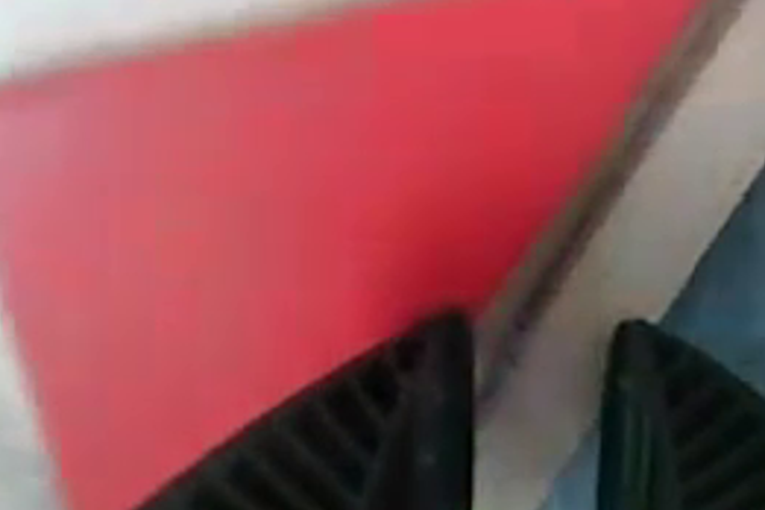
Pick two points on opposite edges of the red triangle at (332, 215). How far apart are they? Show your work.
True span ~ 6.0 cm
Edge pixels: (13, 321), (625, 119)
Apparent span = sqrt((625 - 13)**2 + (321 - 119)**2) = 644 px
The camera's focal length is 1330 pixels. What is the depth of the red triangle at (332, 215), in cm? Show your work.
Distance from the camera = focal length * true span / apparent span = 1330 * 6.0 / 644 = 12.4 cm
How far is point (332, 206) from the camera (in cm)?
12.2
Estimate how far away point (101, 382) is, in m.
0.126
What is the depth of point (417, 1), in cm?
11.8
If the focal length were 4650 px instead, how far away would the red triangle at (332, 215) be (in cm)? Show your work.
Distance from the camera = focal length * true span / apparent span = 4650 * 6.0 / 644 = 43.3 cm
